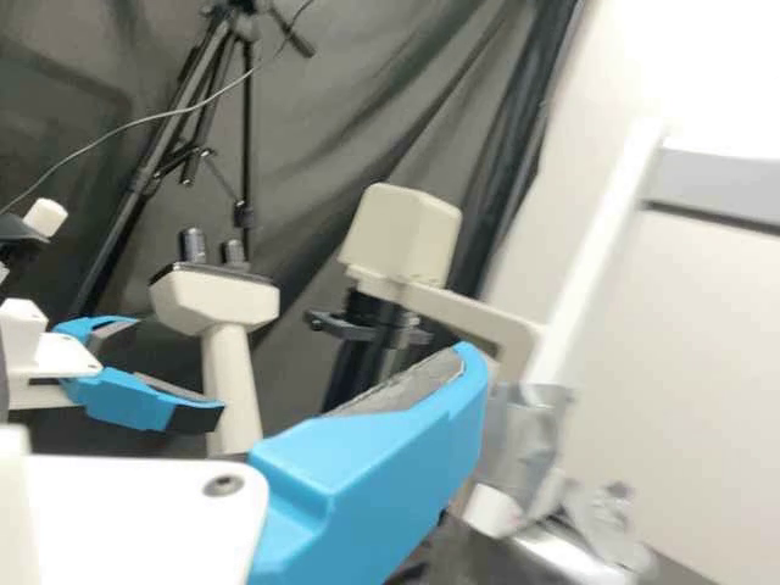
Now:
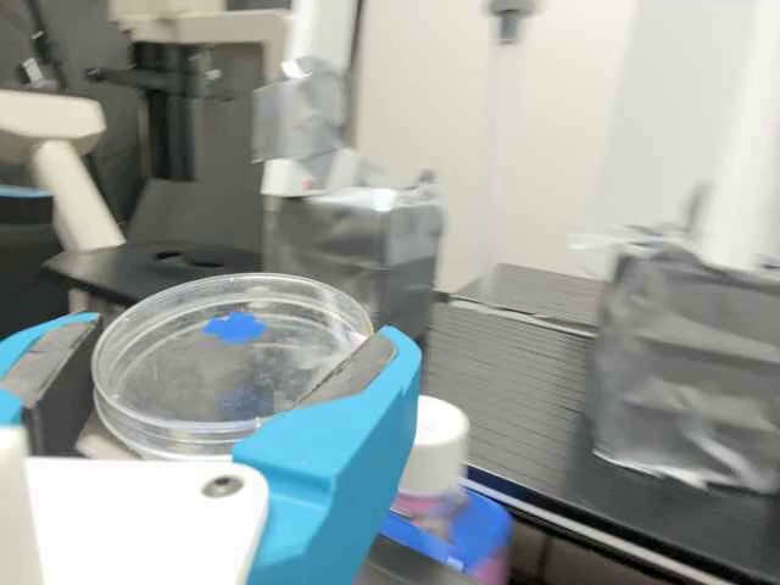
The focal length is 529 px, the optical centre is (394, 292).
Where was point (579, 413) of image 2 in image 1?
out of view
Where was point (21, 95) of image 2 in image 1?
[215, 277]
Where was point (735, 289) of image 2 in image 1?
out of view
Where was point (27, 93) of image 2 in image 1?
[221, 275]
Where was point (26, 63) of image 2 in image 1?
[228, 243]
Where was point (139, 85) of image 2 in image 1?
[351, 339]
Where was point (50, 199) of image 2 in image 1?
[219, 408]
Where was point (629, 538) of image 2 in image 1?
out of view
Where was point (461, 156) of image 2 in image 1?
[590, 380]
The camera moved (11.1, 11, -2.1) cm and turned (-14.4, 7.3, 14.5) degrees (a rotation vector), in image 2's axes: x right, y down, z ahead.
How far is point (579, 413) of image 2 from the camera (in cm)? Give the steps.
Match in image 1: out of view, so can't triangulate
Depth ~ 34.8 cm
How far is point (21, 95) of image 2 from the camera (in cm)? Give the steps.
Match in image 1: (215, 277)
Lens distortion: small
Without the rotation = (215, 277) rotated by (14.4, -7.3, -14.5) degrees = (114, 196)
Disparity in y = 196 - 95 = 101 px
Pixels from centre = 196 - 292 = -96 px
Depth = (focal length * move down - pixels from centre * move ahead) / disparity = (529 * 11 - (-96) * (-2.1)) / 101 = (5819 - 201.6) / 101 = 5617.4 / 101 = 55.6 cm
